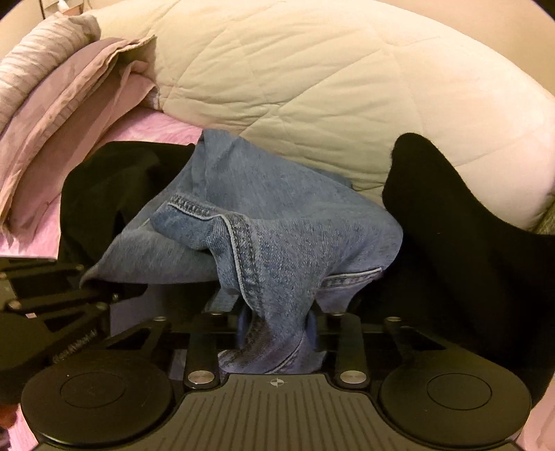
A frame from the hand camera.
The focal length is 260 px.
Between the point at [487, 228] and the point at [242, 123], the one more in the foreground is the point at [487, 228].
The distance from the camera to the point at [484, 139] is 215 mm.
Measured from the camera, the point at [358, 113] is 280 mm away.
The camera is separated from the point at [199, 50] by 330 mm.
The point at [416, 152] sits 223 mm from the camera.
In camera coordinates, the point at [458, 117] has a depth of 223 mm.
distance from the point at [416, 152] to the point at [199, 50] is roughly 367 mm
